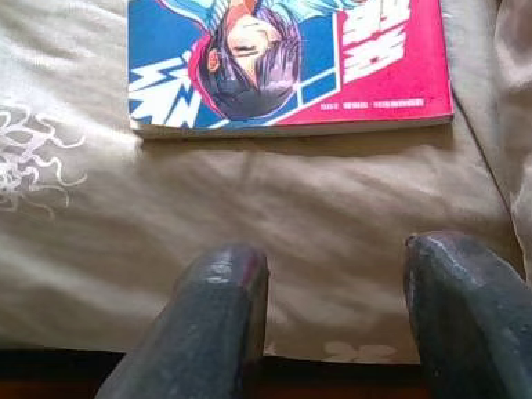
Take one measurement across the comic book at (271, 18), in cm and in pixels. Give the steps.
Actual span ≈ 14.8 cm
Edge pixels: (129, 20), (440, 16)
Span in the image = √((440 − 129)² + (20 − 16)²) = 311 px
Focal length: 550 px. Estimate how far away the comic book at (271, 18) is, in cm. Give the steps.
Depth = focal length × actual span / span in the image = 550 × 14.8 / 311 = 26.2 cm
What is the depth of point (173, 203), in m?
0.264
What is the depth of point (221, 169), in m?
0.262
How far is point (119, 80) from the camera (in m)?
0.264
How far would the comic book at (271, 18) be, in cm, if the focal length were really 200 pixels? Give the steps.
Depth = focal length × actual span / span in the image = 200 × 14.8 / 311 = 9.5 cm
